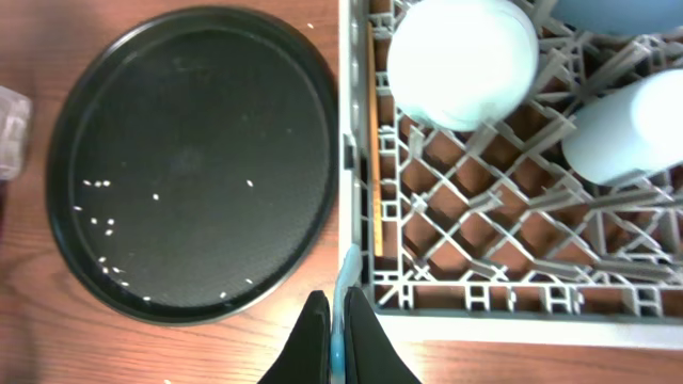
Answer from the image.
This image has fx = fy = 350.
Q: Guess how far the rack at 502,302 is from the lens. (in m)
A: approximately 0.312 metres
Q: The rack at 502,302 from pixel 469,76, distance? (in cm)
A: approximately 20.1 centimetres
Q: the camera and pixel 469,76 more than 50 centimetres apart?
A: nope
